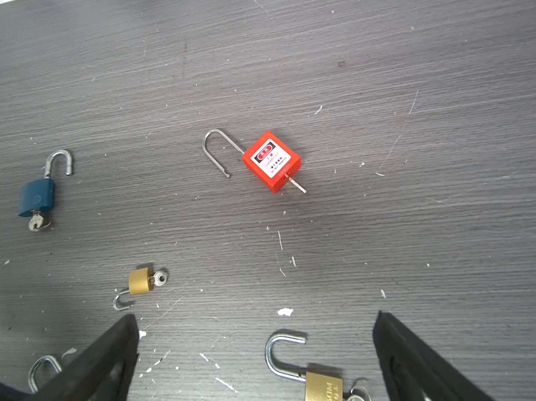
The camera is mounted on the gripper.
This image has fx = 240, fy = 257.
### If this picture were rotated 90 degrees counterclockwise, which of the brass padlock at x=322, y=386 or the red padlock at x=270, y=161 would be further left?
the red padlock

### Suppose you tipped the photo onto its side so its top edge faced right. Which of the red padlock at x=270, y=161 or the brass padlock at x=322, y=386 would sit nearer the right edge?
the red padlock

